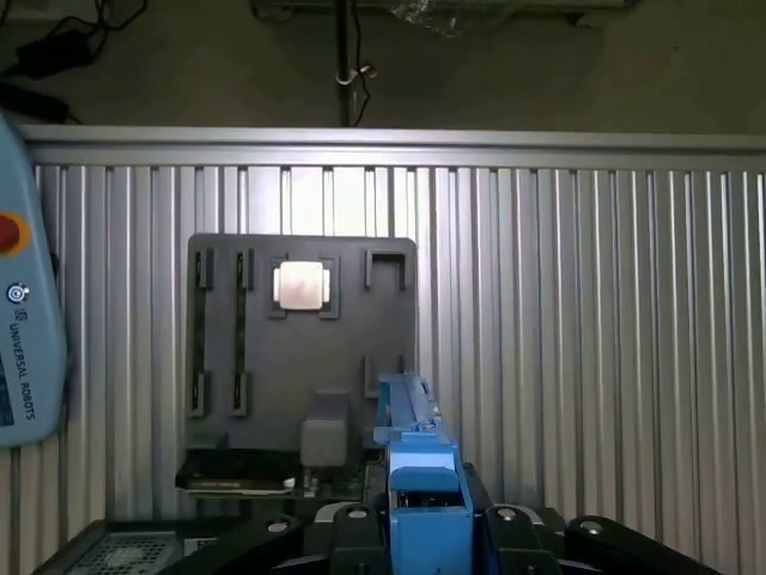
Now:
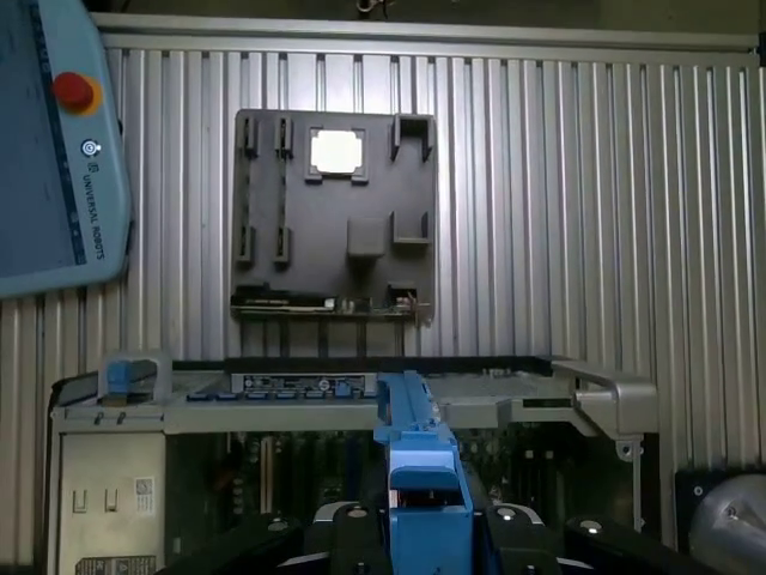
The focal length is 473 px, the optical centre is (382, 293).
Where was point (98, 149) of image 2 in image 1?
[27, 293]
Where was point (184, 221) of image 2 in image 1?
[132, 360]
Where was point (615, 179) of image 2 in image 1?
[618, 303]
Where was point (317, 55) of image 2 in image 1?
[282, 168]
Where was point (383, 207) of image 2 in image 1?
[354, 348]
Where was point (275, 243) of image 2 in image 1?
[232, 393]
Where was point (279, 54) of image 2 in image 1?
[238, 167]
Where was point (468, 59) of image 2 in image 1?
[453, 168]
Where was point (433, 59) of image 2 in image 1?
[414, 169]
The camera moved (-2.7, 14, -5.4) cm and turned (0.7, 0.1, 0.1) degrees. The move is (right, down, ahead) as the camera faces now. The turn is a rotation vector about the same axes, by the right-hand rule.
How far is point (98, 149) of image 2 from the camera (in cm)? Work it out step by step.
In image 1: (27, 293)
Lens distortion: small
Corrected for the turn = (27, 293) rotated by (-0.7, -0.1, -0.1) degrees = (26, 299)
Disparity in y = 299 - 149 = 150 px
Pixels from centre = 299 - 293 = 6 px
Depth = (focal length * move down - pixels from centre * move ahead) / disparity = (473 * 14 - 6 * (-5.4)) / 150 = (6622 - (-32.4)) / 150 = 6654.4 / 150 = 44.4 cm
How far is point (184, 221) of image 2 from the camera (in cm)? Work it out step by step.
In image 1: (132, 360)
Lens distortion: small
Corrected for the turn = (132, 360) rotated by (-0.7, -0.1, -0.1) degrees = (131, 366)
Disparity in y = 366 - 221 = 145 px
Pixels from centre = 366 - 293 = 73 px
Depth = (focal length * move down - pixels from centre * move ahead) / disparity = (473 * 14 - 73 * (-5.4)) / 145 = (6622 - (-394.2)) / 145 = 7016.2 / 145 = 48.4 cm
